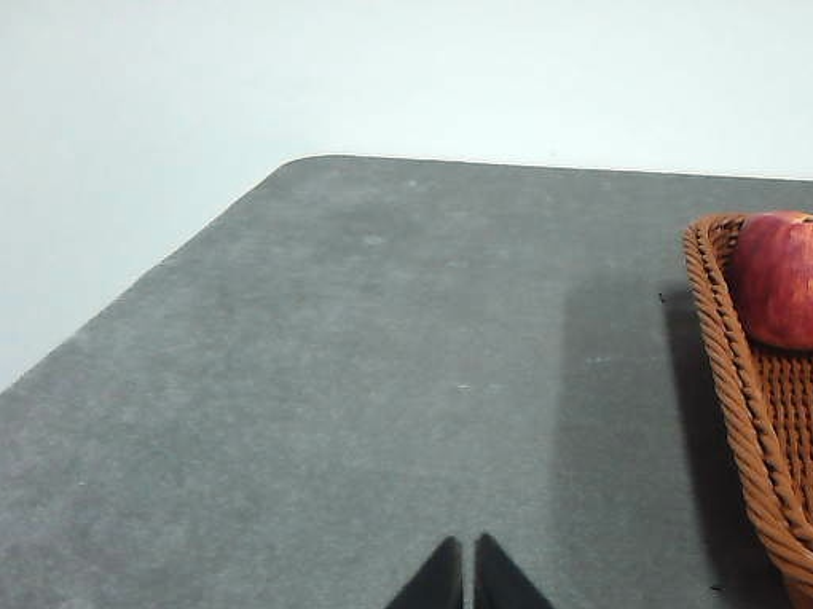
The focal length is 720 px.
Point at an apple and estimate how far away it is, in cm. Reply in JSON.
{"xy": [799, 271], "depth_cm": 35.6}
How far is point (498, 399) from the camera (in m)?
0.37
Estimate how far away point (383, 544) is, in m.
0.28
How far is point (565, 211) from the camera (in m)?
0.61
